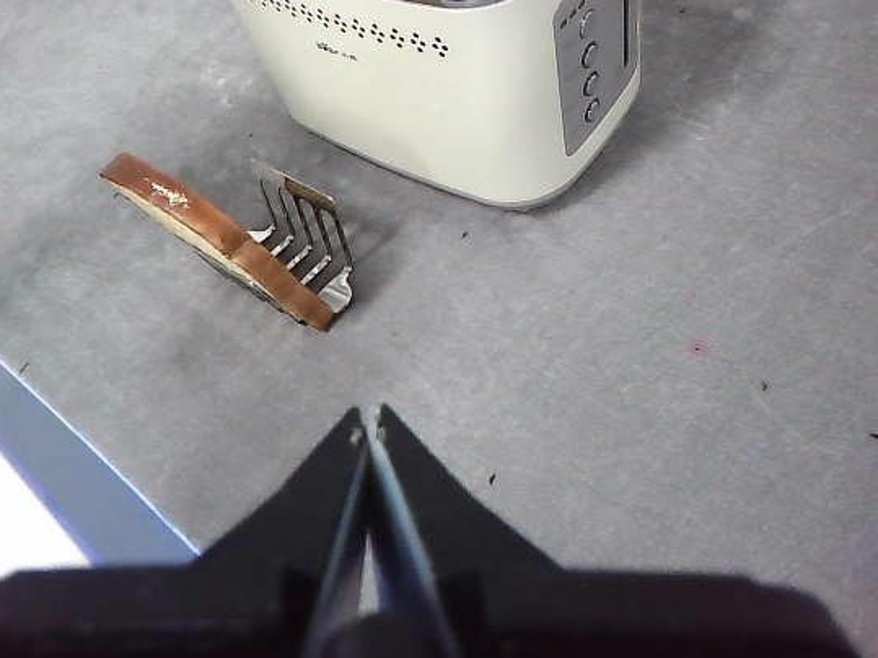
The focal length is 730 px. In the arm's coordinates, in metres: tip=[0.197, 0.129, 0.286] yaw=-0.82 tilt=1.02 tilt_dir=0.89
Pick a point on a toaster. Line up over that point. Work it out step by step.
Toaster: pixel (448, 35)
Where the gripper would land: below the image
Error right in the image ≈ 0.014 m
Error up in the image ≈ 0.262 m
Image right, in the arm's axes = (cos(yaw), sin(yaw)) = (cos(-0.82), sin(-0.82)) = (0.682, -0.731)
Image up, in the arm's axes = (-sin(yaw), cos(yaw)) = (0.731, 0.682)
Move = error right · image right + error up · image up = 0.014 · (0.682, -0.731) + 0.262 · (0.731, 0.682) = (0.201, 0.168) m
New position = tip + move = (0.197, 0.129) + (0.201, 0.168) = (0.398, 0.297) m
Length of the move = √(0.201² + 0.168²) = 0.262 m
Lined up to begin with (within 0.02 m)? 0.262 ≥ 0.02, so no
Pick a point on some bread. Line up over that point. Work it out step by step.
Bread: pixel (188, 214)
Where the gripper would land: below the image
Error right in the image ≈ -0.127 m
Error up in the image ≈ 0.202 m
Image right, in the arm's axes = (cos(yaw), sin(yaw)) = (cos(-0.82), sin(-0.82)) = (0.682, -0.731)
Image up, in the arm's axes = (-sin(yaw), cos(yaw)) = (0.731, 0.682)
Move = error right · image right + error up · image up = -0.127 · (0.682, -0.731) + 0.202 · (0.731, 0.682) = (0.061, 0.231) m
New position = tip + move = (0.197, 0.129) + (0.061, 0.231) = (0.258, 0.360) m
Length of the move = √(0.061² + 0.231²) = 0.239 m
Lined up to begin with (within 0.02 m)? 0.239 ≥ 0.02, so no
